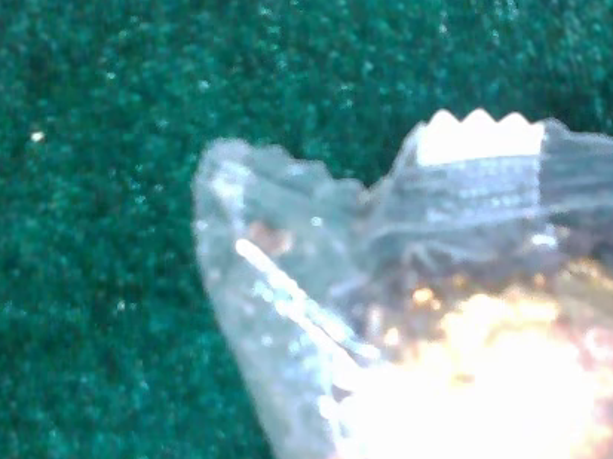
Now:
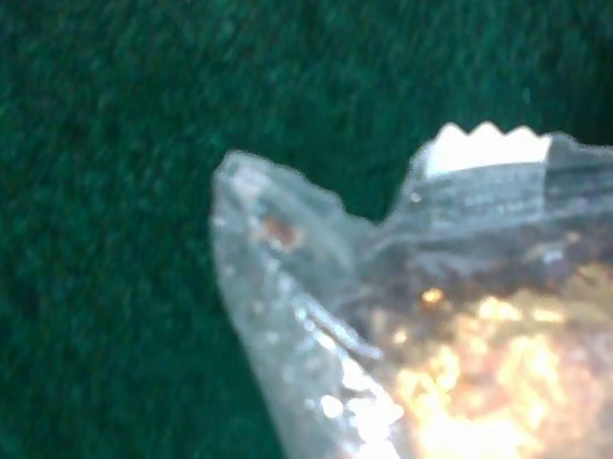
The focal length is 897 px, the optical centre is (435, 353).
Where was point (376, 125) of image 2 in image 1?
out of view
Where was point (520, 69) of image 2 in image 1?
out of view
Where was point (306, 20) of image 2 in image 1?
out of view
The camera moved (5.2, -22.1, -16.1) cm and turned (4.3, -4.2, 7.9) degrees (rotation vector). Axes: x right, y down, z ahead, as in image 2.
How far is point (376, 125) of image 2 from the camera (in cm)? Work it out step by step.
Same point in image 1: out of view, so can't triangulate
Estimated depth ≈ 16.8 cm
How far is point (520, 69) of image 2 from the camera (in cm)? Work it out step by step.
Same point in image 1: out of view, so can't triangulate
Estimated depth ≈ 16.5 cm
